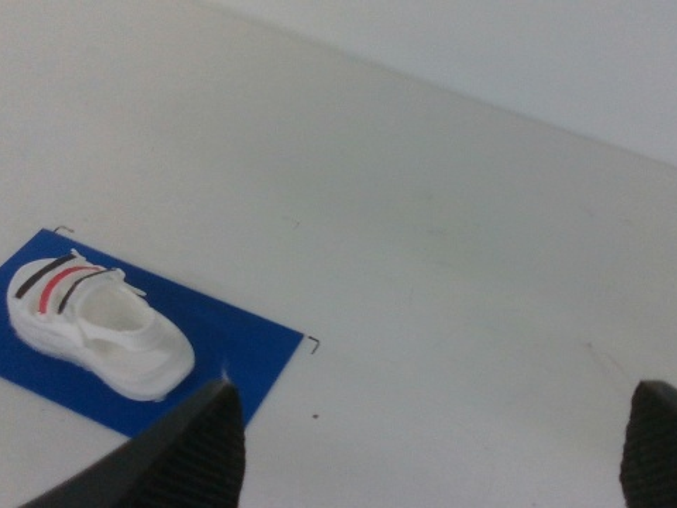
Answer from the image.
(1) What is the projected distance from the fingertips to the shoe at (93, 325) along the approach direction? Tell me briefly.
Solution: It's 21.5 centimeters.
(2) What lateral correction lines the TCP up with the shoe at (93, 325)? Tell me briefly.
Solution: 17.7 centimeters to the left, roughly.
